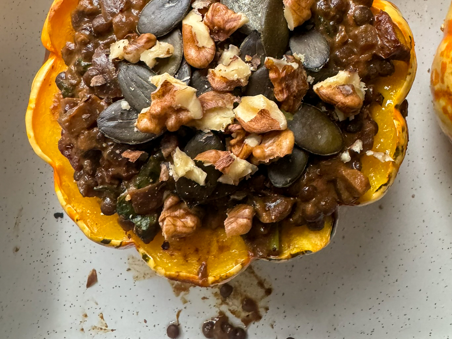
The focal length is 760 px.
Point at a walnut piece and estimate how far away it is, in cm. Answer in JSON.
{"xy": [169, 105], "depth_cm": 20.0}
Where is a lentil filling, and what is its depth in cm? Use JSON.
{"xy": [219, 38], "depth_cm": 20.7}
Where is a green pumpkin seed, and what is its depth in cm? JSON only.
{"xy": [274, 26], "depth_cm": 20.8}
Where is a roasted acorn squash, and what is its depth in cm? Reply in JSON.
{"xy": [205, 242], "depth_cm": 22.0}
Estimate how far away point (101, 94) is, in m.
0.215
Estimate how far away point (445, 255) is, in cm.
27.5
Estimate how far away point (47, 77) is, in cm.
23.0
